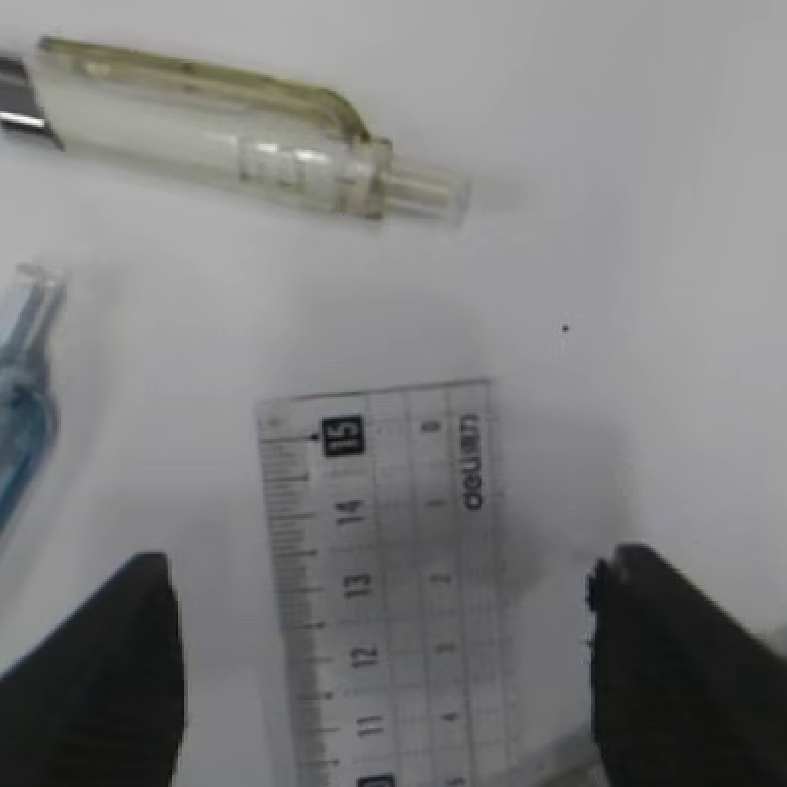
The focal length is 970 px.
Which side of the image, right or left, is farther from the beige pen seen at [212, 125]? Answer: right
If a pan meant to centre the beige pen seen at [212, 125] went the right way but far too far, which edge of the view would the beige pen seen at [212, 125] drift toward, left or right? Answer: right
